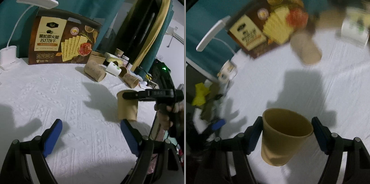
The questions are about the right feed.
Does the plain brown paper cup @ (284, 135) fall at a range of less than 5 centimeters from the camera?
no

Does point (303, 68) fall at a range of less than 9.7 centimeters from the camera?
no

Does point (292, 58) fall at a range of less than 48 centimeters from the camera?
yes

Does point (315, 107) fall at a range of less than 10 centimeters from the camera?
no

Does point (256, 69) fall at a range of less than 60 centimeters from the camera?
yes

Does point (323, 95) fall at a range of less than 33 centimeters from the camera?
yes

